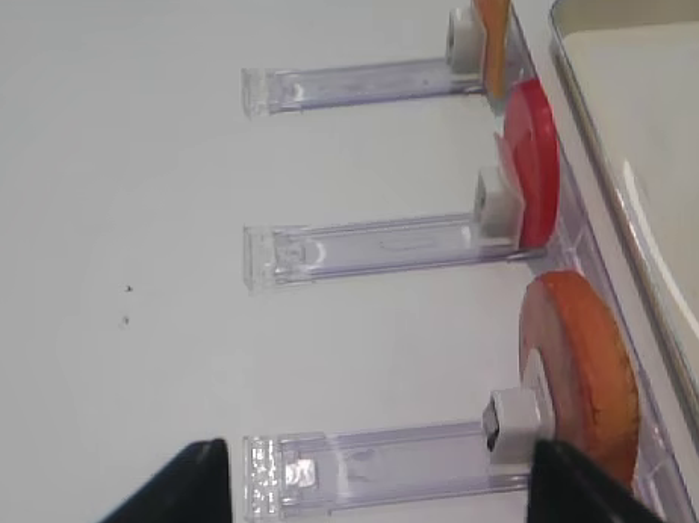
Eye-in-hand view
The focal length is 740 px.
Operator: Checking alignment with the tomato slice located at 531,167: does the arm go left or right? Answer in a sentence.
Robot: The answer is right.
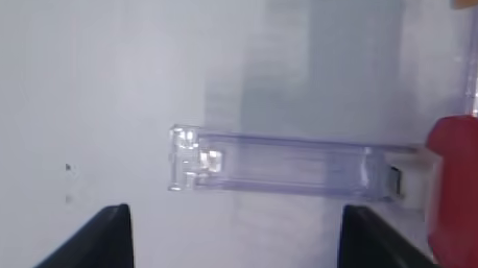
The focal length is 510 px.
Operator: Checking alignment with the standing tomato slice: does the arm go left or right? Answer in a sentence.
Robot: The answer is right.
